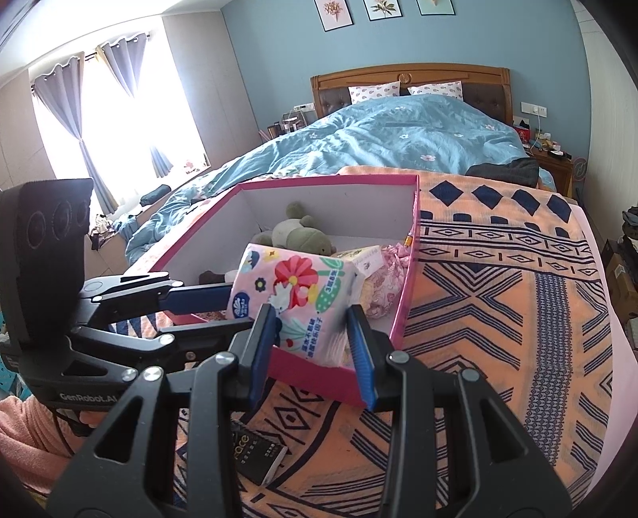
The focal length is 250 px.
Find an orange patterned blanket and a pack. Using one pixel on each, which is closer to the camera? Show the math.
Orange patterned blanket: pixel (499, 319), depth ~ 20.1 cm
Pack: pixel (295, 291), depth ~ 12.2 cm
Comparison: 12.2 < 20.1
Closer: pack
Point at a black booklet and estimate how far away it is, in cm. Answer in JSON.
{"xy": [259, 454], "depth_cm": 15.5}
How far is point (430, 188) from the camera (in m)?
0.406
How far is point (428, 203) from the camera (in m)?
0.378
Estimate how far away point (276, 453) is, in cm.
15.5
